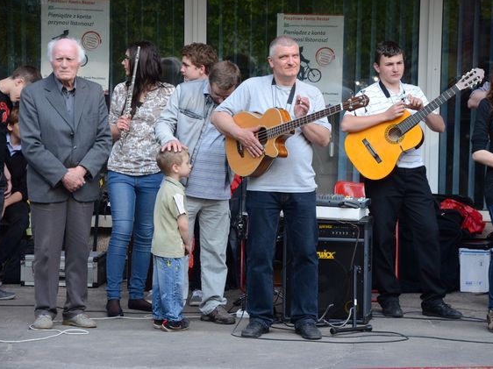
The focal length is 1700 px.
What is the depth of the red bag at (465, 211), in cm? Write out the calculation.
Edge pixels: (446, 198), (483, 231)
Real span ≈ 42.4 cm
Span in pixels = √((483 − 446)² + (231 − 198)²) = 50 px
Depth = focal length × real span / span in pixels = 1700 × 42.4 / 50 = 1441.6 cm
